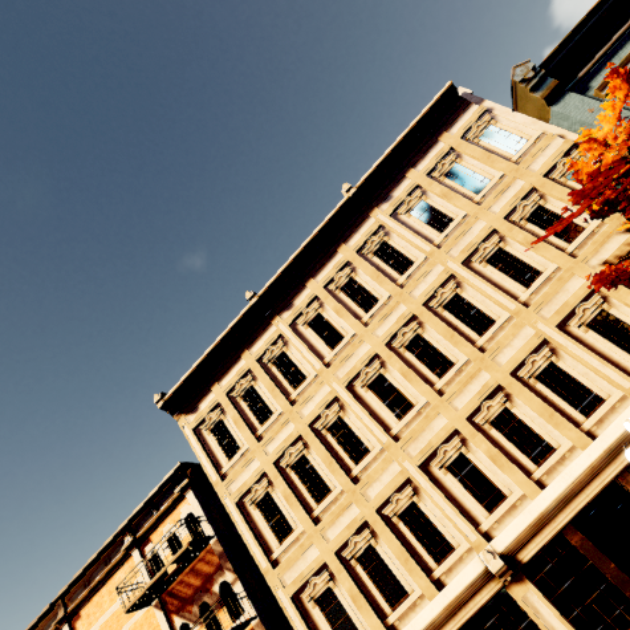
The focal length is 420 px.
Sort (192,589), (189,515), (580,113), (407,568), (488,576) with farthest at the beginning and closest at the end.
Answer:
(189,515), (192,589), (580,113), (407,568), (488,576)

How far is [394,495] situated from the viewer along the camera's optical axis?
11.5 metres

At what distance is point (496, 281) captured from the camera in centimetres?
1220

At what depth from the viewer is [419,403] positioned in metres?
12.0

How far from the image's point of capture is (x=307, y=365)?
45.7 feet

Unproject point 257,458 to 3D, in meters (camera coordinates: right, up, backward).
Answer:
(-1.81, -4.49, -13.42)

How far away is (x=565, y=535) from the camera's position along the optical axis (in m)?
9.76

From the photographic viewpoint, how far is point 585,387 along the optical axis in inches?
416

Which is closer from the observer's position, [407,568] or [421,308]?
[407,568]

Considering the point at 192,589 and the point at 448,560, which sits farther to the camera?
the point at 192,589

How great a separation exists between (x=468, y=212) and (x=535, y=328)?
13.2ft

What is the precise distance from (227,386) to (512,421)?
8864mm

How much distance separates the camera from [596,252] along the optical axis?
11248 millimetres

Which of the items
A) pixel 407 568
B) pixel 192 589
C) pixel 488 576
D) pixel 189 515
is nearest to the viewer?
pixel 488 576

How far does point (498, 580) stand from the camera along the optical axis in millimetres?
9922

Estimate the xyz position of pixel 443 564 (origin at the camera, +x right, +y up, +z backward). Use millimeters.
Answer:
(3078, -5999, -10597)

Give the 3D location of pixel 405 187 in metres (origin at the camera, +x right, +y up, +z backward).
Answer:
(2.99, 4.27, -14.22)

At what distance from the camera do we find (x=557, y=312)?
11133mm

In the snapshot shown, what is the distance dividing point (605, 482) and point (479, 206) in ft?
25.4

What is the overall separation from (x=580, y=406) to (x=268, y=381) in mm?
8661

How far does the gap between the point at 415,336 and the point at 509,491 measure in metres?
4.53

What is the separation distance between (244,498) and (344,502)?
11.2 ft

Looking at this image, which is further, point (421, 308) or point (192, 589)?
point (192, 589)
